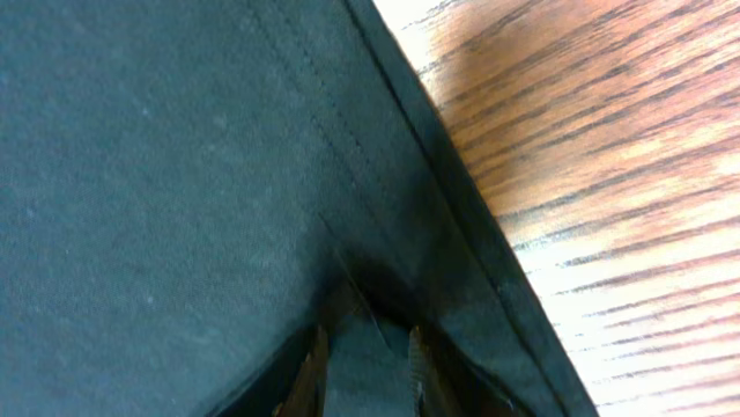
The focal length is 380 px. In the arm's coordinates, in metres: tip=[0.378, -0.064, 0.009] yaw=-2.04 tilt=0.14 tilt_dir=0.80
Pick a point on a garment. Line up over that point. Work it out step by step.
Garment: at (216, 122)
Where the gripper would land: (372, 312)
Error right in the image ≈ -0.041 m
Error up in the image ≈ 0.052 m
Image right, in the arm's axes = (cos(yaw), sin(yaw)) = (cos(-2.04), sin(-2.04)) = (-0.452, -0.892)
Image up, in the arm's axes = (-sin(yaw), cos(yaw)) = (0.892, -0.452)
Move = error right · image right + error up · image up = -0.041 · (-0.452, -0.892) + 0.052 · (0.892, -0.452) = (0.065, 0.013) m
New position = tip + move = (0.378, -0.064) + (0.065, 0.013) = (0.443, -0.051) m
Length of the move = √(0.065² + 0.013²) = 0.066 m
Already lined up (within 0.02 m)? 0.066 ≥ 0.02, so no
